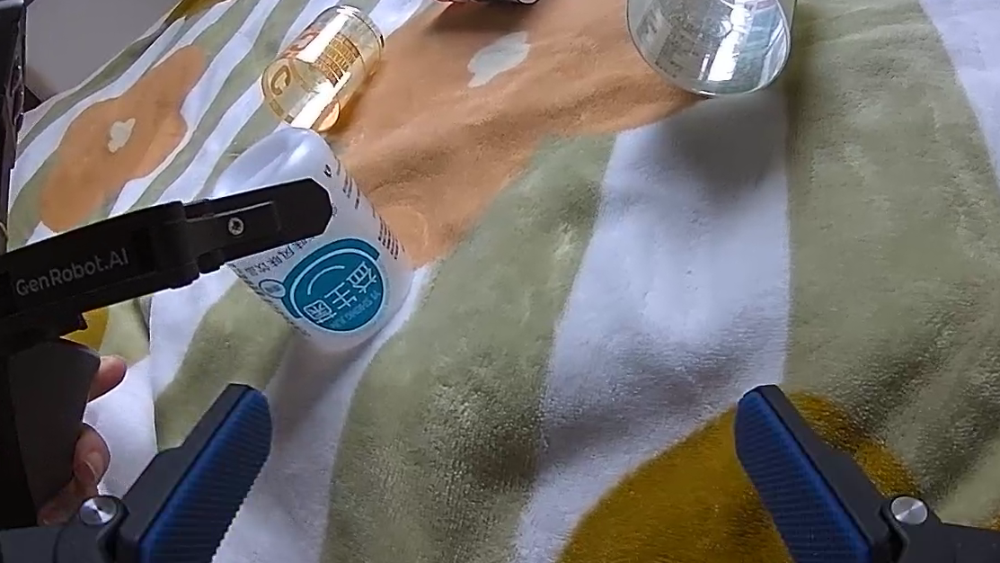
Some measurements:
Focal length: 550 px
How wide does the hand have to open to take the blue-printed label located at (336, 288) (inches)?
About 1.5 in

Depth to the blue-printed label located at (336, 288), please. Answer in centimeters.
About 20.0 cm

